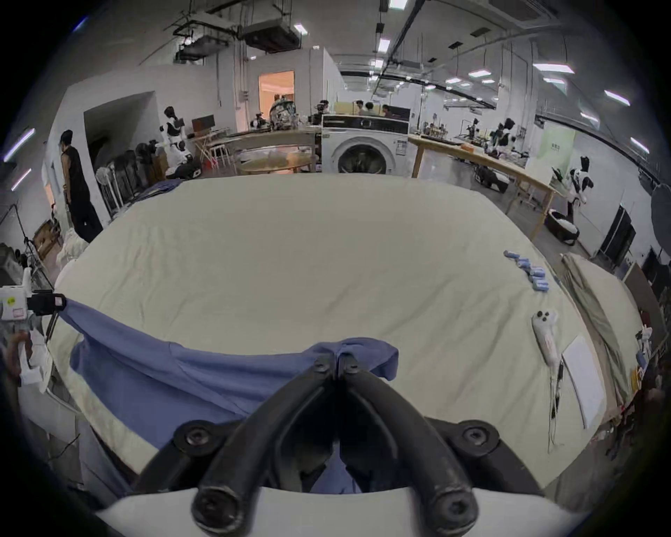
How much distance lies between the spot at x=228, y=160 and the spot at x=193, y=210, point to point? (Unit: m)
3.807
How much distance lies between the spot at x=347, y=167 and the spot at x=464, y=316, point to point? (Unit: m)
1.309
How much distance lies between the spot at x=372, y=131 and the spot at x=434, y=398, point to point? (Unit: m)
1.389
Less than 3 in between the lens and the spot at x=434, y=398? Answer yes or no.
No.
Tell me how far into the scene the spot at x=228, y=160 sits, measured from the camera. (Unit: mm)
3355
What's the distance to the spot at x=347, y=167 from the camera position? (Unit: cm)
132.1
